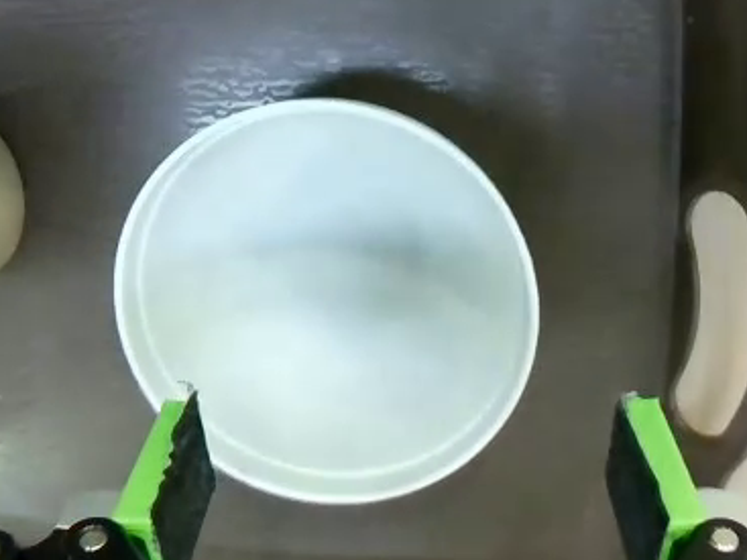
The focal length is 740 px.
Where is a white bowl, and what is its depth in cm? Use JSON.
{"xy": [328, 271], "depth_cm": 23.9}
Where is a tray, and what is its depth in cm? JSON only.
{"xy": [554, 3], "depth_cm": 21.7}
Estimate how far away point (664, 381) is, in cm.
24.5
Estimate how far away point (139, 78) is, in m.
0.235
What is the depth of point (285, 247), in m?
0.237
